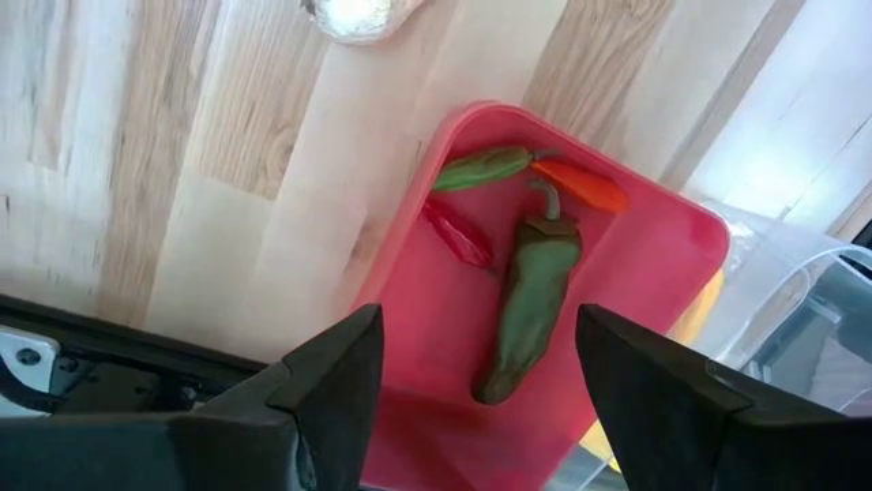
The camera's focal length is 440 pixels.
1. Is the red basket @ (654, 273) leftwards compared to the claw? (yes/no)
No
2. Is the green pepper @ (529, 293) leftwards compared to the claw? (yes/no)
No
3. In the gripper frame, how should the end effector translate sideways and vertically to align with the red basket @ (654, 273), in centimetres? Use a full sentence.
Aligning the claw with the red basket @ (654, 273) in the gripper's own frame takes 9.0 centimetres to the right and 2.6 centimetres down.
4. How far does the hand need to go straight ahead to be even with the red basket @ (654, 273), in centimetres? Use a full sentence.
The forward distance from the fingertips along the gripper's axis to the red basket @ (654, 273) is 9.5 centimetres.
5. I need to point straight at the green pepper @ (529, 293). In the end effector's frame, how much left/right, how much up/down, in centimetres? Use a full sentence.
The in-plane displacement from the gripper axis to the green pepper @ (529, 293) amounts to 3.3 centimetres to the right and 3.8 centimetres down.
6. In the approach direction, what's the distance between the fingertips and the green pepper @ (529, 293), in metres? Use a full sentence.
The remaining forward travel before the fingers are even with the green pepper @ (529, 293) is 0.099 metres.
